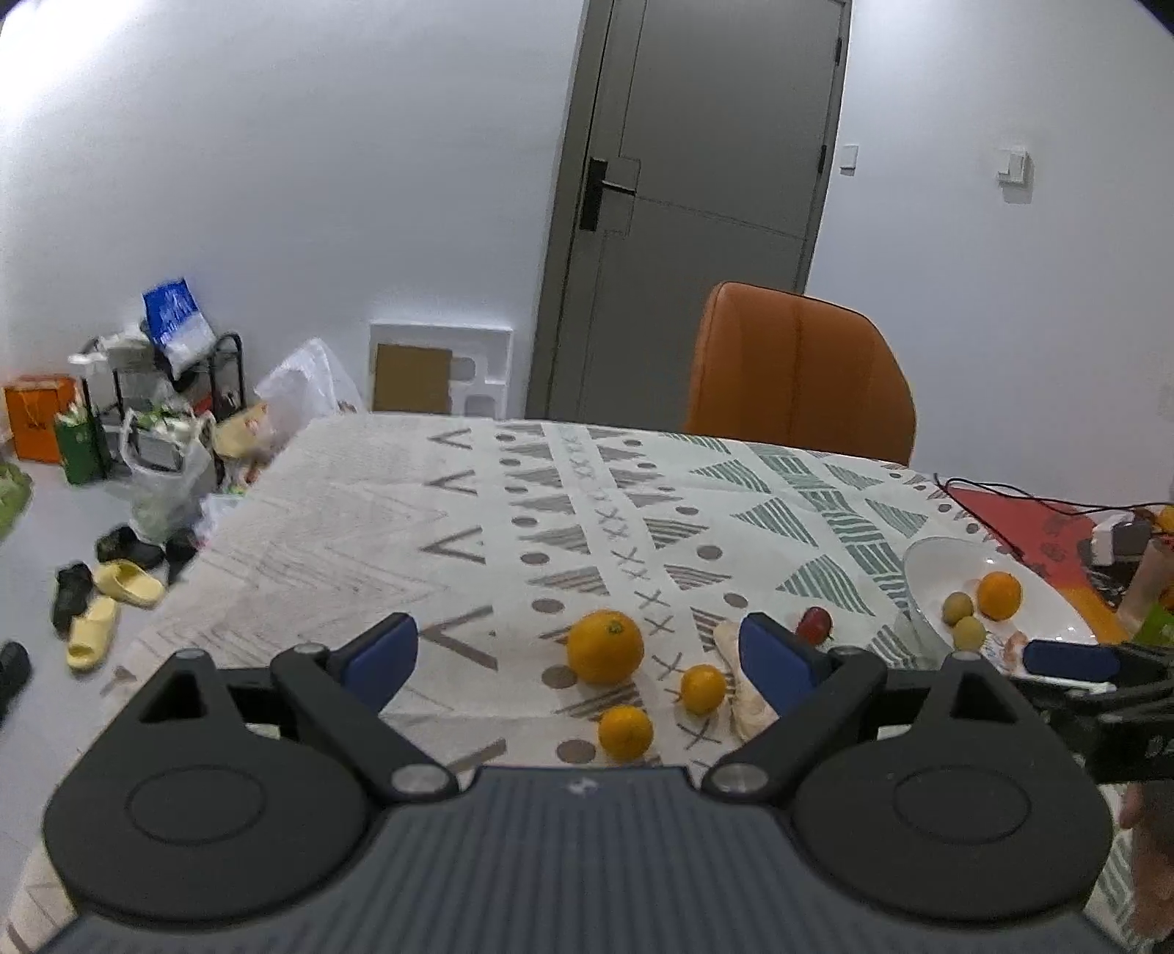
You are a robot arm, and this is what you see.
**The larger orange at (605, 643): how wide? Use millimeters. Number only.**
38

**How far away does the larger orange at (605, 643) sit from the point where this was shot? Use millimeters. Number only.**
255

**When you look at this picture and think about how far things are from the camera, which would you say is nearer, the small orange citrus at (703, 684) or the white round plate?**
small orange citrus

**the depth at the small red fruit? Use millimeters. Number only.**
304

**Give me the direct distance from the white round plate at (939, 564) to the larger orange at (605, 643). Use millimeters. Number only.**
302

